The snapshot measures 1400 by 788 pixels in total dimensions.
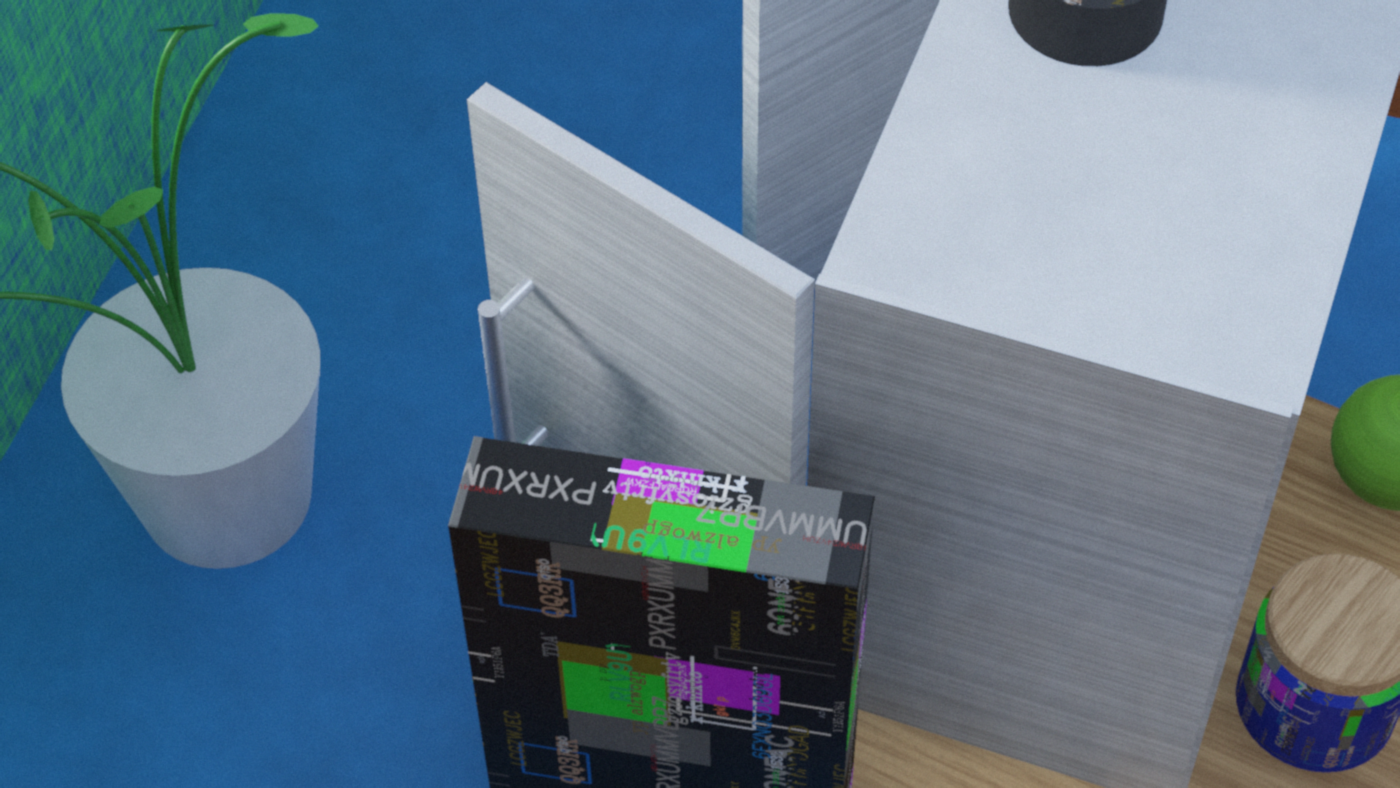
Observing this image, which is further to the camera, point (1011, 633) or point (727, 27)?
point (727, 27)

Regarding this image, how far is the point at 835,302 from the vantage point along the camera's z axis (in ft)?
3.946

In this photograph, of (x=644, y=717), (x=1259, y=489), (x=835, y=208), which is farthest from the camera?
(x=835, y=208)

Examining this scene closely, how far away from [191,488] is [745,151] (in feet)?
1.209

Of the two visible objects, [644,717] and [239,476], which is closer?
[644,717]

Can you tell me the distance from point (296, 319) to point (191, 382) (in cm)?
7.0

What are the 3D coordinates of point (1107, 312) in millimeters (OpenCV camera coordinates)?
(182, -36, 1186)

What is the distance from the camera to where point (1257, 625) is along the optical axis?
4.692 feet

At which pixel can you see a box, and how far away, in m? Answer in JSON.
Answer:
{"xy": [658, 622], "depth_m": 1.261}

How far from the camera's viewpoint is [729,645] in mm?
1266

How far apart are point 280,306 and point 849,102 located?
1.142 ft

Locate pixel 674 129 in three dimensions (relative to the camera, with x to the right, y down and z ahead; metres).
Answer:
(-0.017, -0.174, 1.747)

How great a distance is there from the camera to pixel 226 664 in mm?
1513

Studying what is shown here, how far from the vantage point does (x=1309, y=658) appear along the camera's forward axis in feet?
4.579

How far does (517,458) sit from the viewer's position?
4.089ft

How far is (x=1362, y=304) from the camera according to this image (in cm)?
165.7

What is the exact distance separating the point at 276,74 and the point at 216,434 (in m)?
0.406

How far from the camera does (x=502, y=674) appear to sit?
1331 millimetres
